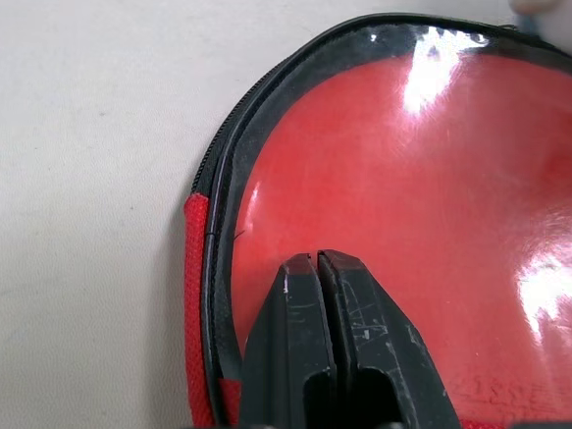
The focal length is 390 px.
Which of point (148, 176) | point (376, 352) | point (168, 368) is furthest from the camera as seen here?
point (148, 176)

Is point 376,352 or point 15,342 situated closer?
point 376,352

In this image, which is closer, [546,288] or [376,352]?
[376,352]

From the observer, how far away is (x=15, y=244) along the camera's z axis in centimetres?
10.8

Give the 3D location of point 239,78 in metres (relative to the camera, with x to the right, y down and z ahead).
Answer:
(-0.018, -0.053, 0.152)

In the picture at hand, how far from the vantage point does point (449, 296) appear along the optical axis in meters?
0.108

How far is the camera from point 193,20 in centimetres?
16.7

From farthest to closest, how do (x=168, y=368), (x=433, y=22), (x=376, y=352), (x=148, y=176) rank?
(x=433, y=22), (x=148, y=176), (x=168, y=368), (x=376, y=352)

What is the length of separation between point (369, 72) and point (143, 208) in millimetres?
94

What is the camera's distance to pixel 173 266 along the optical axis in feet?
0.361

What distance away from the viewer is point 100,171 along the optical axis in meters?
0.123

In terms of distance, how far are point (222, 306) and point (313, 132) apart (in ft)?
0.215

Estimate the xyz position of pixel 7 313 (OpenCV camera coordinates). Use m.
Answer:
(-0.074, 0.026, 0.099)

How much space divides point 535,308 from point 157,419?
4.16 inches

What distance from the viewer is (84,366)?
0.308ft

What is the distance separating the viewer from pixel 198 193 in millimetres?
100

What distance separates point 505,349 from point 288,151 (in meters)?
0.083

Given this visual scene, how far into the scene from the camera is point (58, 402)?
9.0cm

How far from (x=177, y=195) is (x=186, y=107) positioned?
3.8 cm

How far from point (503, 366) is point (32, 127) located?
0.536ft

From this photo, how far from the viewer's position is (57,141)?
12.7 centimetres

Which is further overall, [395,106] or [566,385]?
[395,106]

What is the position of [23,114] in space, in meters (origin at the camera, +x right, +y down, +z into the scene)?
(-0.092, -0.035, 0.132)
